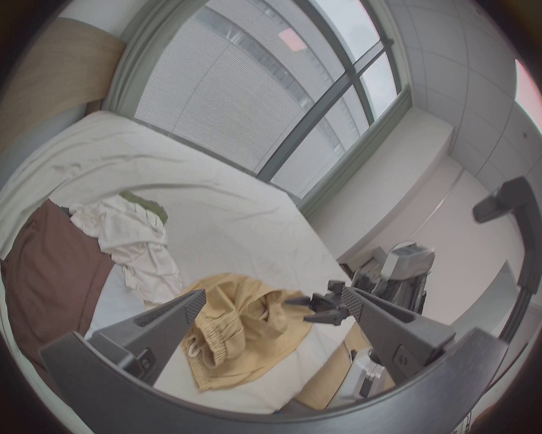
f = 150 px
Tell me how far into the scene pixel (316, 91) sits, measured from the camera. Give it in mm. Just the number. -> 1153
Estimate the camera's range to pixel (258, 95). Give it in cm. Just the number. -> 101.0
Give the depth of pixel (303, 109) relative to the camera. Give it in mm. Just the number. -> 1255
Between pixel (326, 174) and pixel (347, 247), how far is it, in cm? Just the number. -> 104.8
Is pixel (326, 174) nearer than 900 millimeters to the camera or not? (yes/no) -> no
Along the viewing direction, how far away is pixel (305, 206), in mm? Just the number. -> 1992
